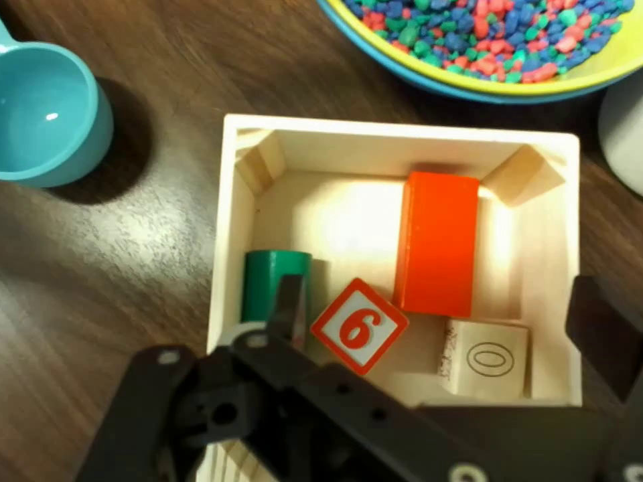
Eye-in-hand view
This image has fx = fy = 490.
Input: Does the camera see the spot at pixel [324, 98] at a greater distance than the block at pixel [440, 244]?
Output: Yes.
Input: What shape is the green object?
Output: A cylinder
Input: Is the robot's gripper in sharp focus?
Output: No, the dark gripper parts close to the camera look blurry.
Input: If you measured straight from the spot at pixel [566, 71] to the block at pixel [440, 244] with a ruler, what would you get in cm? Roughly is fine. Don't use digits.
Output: Nine centimetres.
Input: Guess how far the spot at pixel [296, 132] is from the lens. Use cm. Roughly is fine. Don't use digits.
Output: Eighteen centimetres.
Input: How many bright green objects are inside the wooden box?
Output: One
